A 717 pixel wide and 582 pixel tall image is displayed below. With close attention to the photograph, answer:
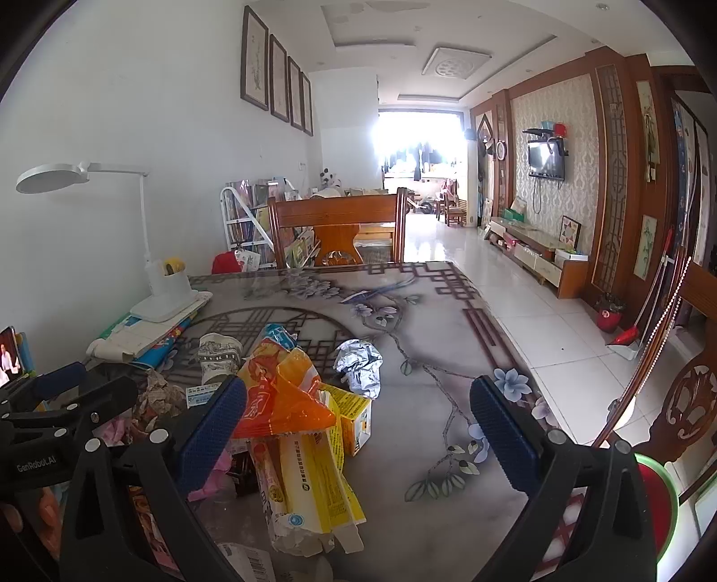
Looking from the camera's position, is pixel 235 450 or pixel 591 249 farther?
pixel 591 249

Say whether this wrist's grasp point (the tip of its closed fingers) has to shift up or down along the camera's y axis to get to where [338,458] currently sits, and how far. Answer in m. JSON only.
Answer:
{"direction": "down", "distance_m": 0.086}

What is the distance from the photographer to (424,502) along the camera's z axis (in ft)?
0.65

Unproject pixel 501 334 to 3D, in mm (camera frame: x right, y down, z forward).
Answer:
(244, 56, 426)

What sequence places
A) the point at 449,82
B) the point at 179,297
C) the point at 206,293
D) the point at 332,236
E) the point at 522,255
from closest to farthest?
1. the point at 179,297
2. the point at 206,293
3. the point at 332,236
4. the point at 522,255
5. the point at 449,82

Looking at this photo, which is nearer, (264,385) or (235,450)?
(264,385)

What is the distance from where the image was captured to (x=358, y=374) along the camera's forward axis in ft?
1.05

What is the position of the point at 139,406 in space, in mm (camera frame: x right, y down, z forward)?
(-274, 131, 243)

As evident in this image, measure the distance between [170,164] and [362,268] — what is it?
784 mm

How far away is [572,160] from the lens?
1915mm

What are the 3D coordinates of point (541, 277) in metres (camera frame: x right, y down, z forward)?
(1.870, -0.252, 2.382)

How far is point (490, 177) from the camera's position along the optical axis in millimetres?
4028

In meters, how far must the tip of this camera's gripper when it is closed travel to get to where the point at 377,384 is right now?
0.22

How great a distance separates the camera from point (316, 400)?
182 millimetres

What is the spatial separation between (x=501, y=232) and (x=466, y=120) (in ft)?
9.38

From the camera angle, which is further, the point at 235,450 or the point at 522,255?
the point at 522,255

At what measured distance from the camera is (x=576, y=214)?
2.06m

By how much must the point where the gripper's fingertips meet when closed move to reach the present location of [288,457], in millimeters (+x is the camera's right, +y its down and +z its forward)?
(-56, 85, 56)

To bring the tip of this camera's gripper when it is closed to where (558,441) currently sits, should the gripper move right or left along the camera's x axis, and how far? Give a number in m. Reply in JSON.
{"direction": "right", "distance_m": 0.058}

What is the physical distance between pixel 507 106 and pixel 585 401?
3959 millimetres

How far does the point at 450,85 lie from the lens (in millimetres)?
3101

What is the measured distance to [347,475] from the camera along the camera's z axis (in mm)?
232

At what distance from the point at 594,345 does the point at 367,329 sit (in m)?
1.93

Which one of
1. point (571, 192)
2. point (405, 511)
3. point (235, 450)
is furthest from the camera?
point (571, 192)

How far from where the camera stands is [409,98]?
380.1cm

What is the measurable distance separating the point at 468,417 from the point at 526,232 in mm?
3243

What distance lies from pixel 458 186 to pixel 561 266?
338.4 cm
